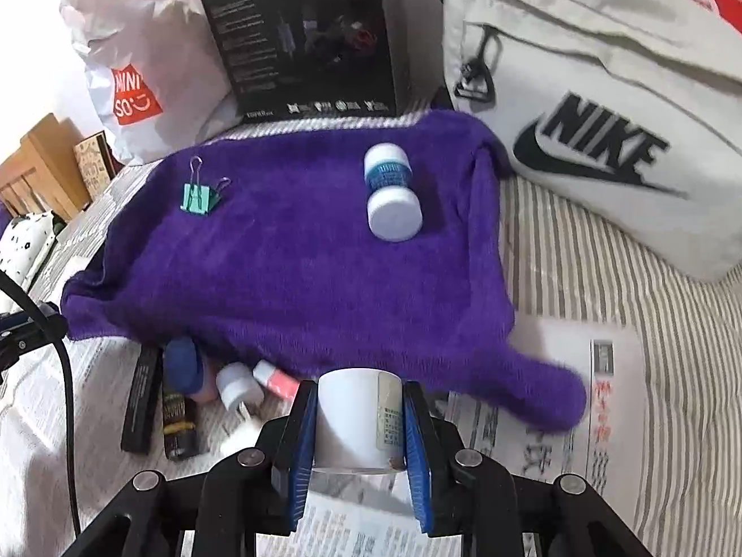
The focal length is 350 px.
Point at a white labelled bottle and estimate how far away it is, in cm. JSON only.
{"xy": [359, 425], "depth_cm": 9.5}
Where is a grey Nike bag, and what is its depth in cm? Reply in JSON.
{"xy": [625, 116], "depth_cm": 15.5}
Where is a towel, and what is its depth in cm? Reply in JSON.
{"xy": [286, 268], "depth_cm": 24.0}
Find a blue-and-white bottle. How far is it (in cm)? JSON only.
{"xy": [390, 195], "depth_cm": 21.4}
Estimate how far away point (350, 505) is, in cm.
15.1
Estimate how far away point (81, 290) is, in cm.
23.3
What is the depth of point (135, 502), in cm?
5.3
